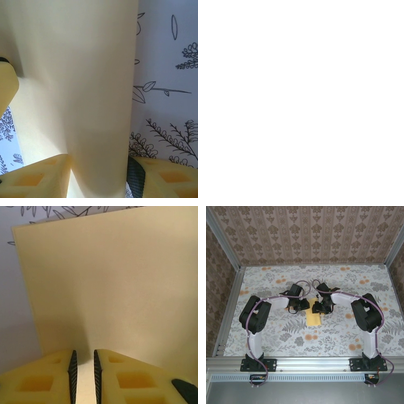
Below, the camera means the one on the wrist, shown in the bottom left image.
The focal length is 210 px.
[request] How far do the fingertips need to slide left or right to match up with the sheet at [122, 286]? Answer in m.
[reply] Right: 0.018 metres
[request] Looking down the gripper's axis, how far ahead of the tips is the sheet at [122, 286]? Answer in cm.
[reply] 2.1 centimetres
